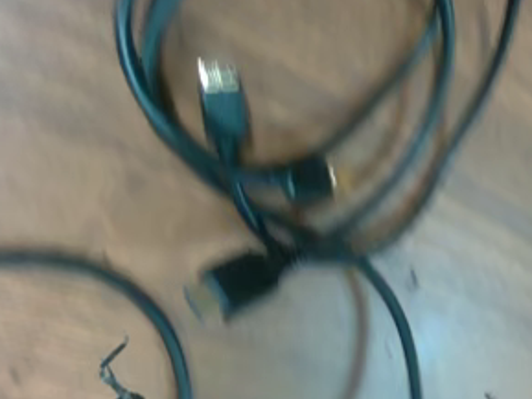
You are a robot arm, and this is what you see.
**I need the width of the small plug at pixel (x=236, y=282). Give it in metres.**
It measures about 0.021 metres.

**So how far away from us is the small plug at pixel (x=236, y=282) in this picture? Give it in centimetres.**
About 24.7 centimetres.

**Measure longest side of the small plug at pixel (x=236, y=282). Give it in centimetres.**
About 3.9 centimetres, I think.

